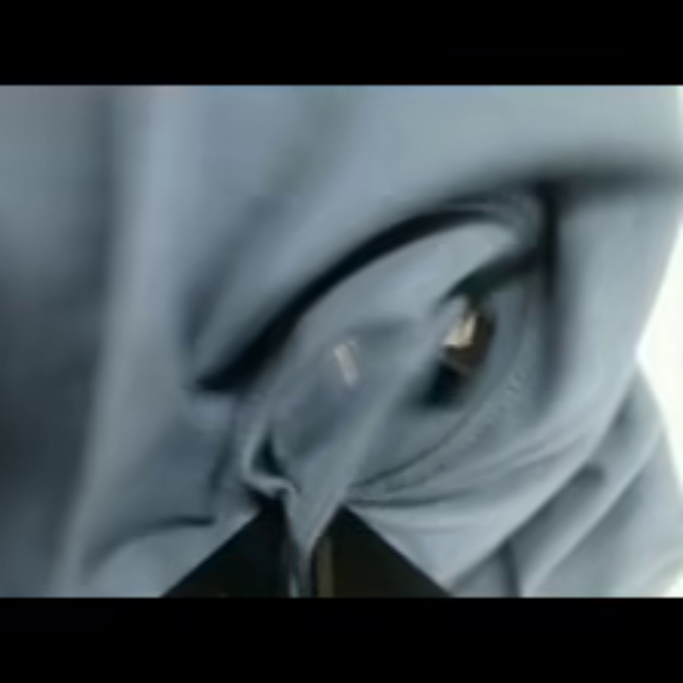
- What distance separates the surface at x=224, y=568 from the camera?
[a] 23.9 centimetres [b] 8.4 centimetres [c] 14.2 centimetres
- [c] 14.2 centimetres
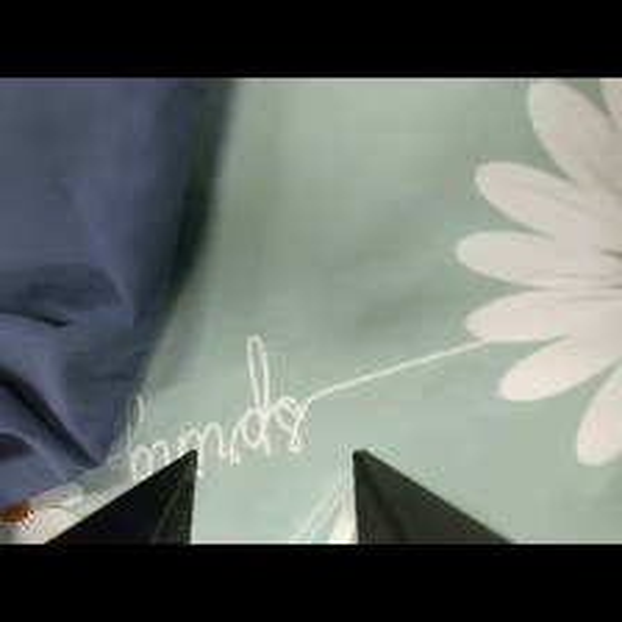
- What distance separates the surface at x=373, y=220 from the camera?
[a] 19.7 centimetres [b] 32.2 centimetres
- [a] 19.7 centimetres
